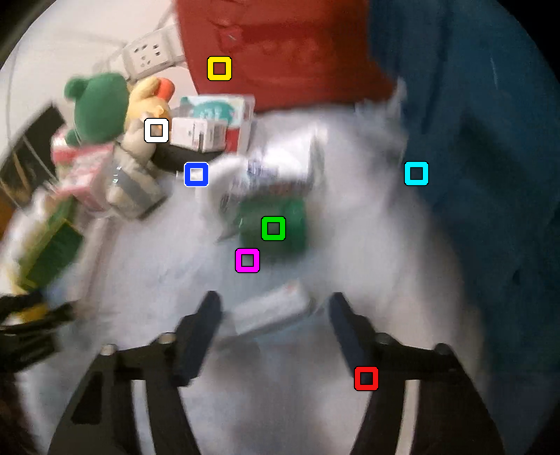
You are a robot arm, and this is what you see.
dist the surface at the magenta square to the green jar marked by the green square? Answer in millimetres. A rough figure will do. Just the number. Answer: 36
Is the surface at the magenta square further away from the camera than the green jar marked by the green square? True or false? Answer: True.
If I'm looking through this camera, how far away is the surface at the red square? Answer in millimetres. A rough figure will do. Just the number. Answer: 60
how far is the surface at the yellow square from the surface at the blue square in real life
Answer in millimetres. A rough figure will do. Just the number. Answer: 149
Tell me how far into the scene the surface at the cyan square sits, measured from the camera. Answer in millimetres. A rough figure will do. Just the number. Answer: 145
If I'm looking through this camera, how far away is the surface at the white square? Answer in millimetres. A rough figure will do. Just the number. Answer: 187
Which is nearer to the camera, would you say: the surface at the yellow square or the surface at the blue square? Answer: surface at the blue square
